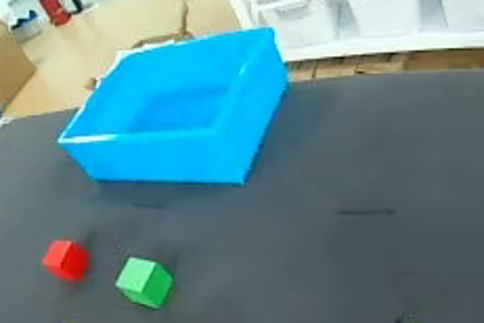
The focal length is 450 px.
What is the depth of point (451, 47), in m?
1.399
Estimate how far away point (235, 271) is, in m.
0.350
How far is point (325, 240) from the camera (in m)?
0.337
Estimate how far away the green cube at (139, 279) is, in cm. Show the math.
True size: about 4.4 cm
Edges: (121, 270), (168, 294)
Size in the image = sqrt((168 - 121)^2 + (294 - 270)^2) = 53 px
Distance from the camera = focal length * true size / size in the image = 450 * 4.4 / 53 = 37.4 cm
